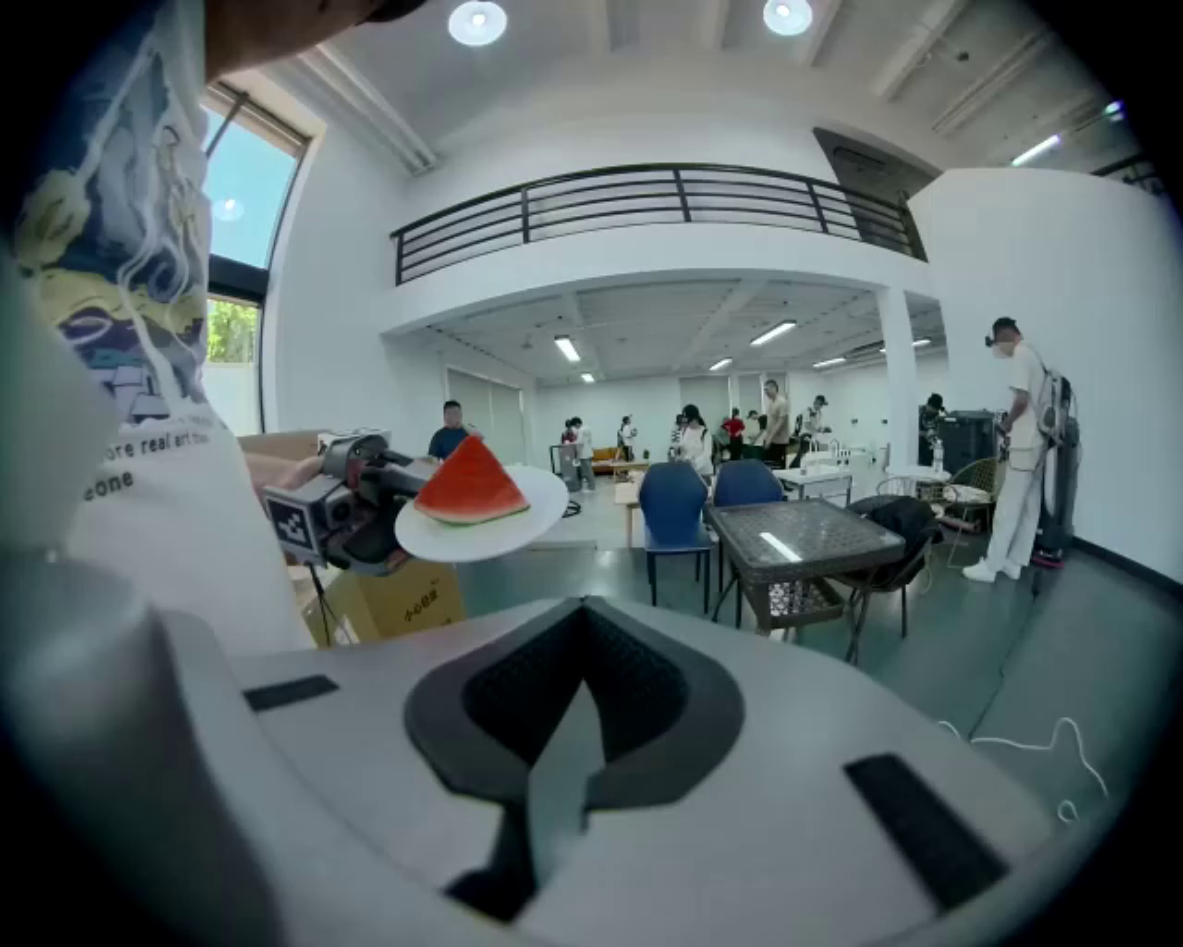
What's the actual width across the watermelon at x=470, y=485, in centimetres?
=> 6.4
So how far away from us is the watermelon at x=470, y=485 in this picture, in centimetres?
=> 21.8
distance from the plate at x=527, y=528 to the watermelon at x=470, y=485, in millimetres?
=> 59
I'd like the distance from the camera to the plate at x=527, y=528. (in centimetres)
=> 21.3
